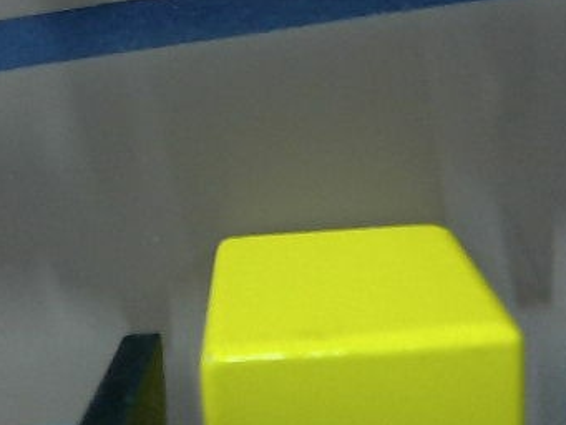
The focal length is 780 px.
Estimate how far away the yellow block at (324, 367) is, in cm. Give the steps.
Actual size ~ 5.0 cm
Edges: (201, 367), (523, 367)
Apparent size = 523 - 201 = 322 px
Depth = focal length * actual size / apparent size = 780 * 5.0 / 322 = 12.1 cm
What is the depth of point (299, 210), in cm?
17.3
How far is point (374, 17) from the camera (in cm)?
16.3
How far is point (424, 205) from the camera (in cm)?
17.3
